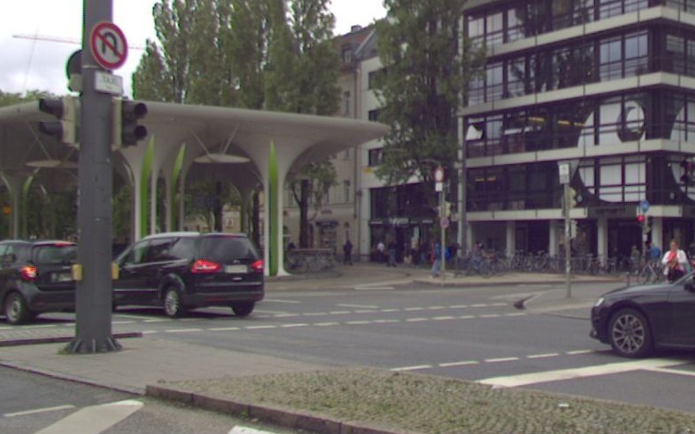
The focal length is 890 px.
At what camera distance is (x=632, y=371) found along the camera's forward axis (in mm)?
9864

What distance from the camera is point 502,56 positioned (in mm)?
57459

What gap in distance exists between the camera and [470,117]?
198ft

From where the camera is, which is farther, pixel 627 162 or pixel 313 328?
pixel 627 162

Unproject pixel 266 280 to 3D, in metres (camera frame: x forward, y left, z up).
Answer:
(18.16, 1.53, -1.23)

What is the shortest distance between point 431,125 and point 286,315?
3709 centimetres

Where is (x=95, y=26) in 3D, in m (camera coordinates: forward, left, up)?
(11.51, 3.02, 2.27)

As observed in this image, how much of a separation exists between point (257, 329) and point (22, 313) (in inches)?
167

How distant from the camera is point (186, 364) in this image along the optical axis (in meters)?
10.5

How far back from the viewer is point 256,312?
1913 cm

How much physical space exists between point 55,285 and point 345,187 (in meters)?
60.2

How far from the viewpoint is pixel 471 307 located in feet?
76.2

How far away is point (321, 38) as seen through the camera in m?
72.6

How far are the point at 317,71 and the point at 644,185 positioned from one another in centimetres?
3166

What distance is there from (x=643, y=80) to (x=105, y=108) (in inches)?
1115

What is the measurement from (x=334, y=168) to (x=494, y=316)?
193 ft

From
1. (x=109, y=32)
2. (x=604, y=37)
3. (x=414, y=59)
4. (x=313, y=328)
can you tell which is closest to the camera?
(x=109, y=32)

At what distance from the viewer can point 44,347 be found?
12743 mm

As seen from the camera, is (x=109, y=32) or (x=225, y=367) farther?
(x=109, y=32)

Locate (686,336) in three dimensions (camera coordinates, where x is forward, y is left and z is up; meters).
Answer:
(10.28, -4.08, -1.40)

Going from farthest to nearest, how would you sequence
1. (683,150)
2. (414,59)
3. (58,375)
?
(414,59)
(683,150)
(58,375)

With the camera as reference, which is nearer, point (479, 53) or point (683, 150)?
point (683, 150)

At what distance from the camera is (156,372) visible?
392 inches
